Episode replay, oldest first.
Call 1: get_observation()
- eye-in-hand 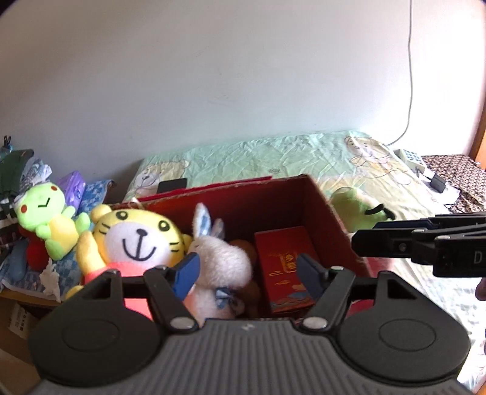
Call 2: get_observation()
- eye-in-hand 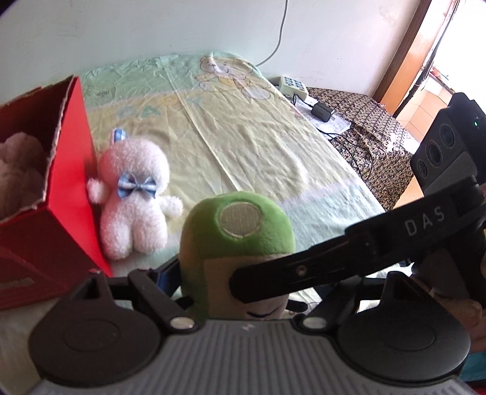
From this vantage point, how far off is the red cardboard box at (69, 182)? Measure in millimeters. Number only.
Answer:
126
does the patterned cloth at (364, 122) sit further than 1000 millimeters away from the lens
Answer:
no
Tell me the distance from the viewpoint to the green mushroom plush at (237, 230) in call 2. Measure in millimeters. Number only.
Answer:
109
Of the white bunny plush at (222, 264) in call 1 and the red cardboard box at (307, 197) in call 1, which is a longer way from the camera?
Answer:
red cardboard box
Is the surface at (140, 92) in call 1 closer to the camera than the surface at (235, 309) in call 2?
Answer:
no
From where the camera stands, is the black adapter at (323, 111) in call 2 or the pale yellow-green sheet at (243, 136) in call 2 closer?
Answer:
pale yellow-green sheet
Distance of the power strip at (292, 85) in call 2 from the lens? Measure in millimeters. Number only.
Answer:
690
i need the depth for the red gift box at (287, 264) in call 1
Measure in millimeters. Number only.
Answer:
290
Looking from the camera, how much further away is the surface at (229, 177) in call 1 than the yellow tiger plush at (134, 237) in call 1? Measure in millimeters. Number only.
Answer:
320
